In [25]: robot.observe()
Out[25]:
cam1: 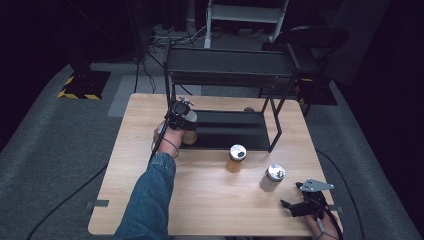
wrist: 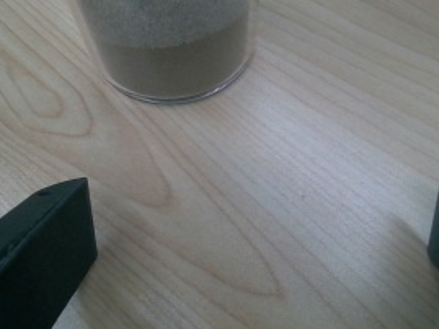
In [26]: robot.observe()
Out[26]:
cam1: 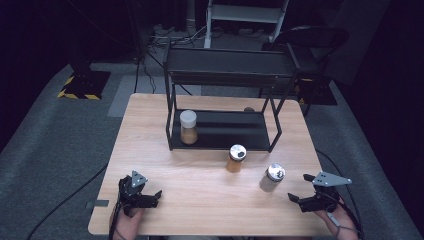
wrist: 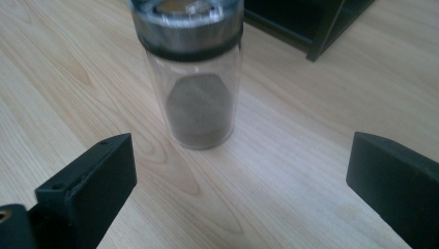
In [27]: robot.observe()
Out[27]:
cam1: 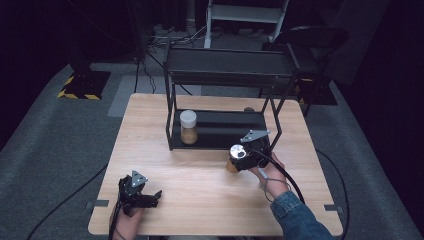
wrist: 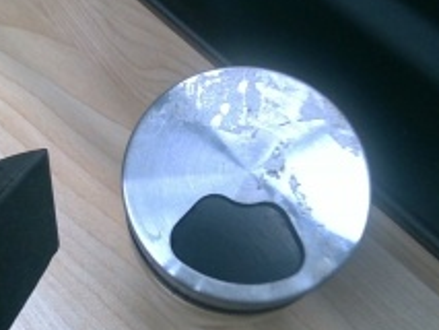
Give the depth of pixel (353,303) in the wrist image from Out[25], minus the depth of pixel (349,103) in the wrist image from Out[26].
-12.5 cm
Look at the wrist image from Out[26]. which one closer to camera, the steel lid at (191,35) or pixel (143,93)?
The steel lid at (191,35)
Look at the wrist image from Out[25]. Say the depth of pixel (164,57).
11.2 cm
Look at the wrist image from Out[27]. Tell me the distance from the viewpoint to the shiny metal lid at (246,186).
11.5 cm
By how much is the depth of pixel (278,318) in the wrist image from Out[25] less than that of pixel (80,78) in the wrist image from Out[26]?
15.1 cm
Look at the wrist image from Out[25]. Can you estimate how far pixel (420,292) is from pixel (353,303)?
2.0 cm
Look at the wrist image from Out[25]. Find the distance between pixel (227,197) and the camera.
11.3 cm
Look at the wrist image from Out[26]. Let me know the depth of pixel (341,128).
20.5 cm
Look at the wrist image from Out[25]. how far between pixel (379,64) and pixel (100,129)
11.0 cm
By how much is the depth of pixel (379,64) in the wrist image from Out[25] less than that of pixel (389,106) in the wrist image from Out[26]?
8.1 cm
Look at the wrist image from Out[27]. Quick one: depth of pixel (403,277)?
21.6 cm
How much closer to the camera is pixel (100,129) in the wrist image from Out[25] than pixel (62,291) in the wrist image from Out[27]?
7.2 cm
